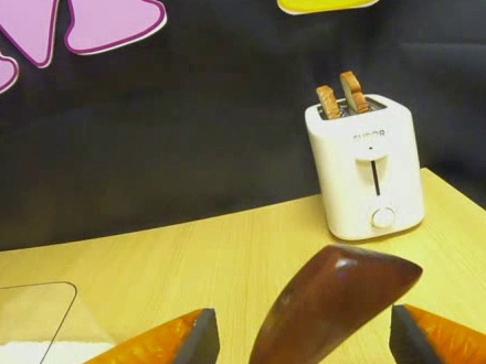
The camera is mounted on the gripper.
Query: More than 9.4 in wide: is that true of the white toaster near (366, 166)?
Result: Nope.
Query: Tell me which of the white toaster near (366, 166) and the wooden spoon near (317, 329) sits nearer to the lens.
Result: wooden spoon
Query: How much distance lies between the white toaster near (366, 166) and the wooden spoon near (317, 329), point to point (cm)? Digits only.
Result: 31.5
